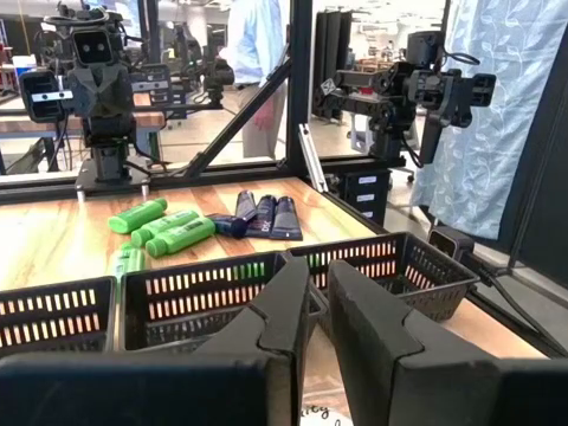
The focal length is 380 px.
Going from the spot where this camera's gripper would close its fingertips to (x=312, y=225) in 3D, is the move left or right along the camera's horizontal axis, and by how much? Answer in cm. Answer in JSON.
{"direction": "right", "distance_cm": 4.2}

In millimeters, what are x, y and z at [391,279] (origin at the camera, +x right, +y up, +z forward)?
(141, -88, 504)

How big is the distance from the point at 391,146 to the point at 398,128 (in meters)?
0.05

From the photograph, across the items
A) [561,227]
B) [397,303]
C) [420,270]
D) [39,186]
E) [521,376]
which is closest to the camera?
[521,376]

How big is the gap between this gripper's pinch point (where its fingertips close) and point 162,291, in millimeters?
344

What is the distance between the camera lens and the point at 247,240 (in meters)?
0.62

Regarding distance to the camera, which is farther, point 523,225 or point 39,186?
point 523,225

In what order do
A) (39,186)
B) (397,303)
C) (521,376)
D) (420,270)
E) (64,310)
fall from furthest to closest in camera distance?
(39,186) → (420,270) → (64,310) → (397,303) → (521,376)

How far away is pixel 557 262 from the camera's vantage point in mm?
1946

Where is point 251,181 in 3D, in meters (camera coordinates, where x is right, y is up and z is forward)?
(-0.081, 0.077, 0.952)

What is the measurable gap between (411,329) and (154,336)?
382mm

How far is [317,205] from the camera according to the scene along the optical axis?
0.79 metres

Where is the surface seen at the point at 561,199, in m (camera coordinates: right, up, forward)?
(1.375, 0.067, 1.876)

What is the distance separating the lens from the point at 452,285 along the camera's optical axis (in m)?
0.39

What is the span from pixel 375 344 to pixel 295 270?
32 mm

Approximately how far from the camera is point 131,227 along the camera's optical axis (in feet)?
2.14

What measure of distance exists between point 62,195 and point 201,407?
0.92 m

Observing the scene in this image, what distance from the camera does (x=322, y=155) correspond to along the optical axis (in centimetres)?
101.7

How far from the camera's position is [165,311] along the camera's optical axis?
423 mm

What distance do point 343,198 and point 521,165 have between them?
1614 mm

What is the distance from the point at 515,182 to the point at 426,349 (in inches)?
98.17

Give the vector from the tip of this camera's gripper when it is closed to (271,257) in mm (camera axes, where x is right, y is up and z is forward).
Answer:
(-24, -30, 324)

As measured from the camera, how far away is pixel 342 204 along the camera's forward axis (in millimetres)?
800

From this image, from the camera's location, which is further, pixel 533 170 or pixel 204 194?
pixel 533 170

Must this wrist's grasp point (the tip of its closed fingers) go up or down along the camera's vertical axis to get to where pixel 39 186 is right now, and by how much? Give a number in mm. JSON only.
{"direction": "up", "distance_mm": 78}

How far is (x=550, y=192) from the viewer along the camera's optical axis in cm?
193.4

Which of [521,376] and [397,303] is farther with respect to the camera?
[397,303]
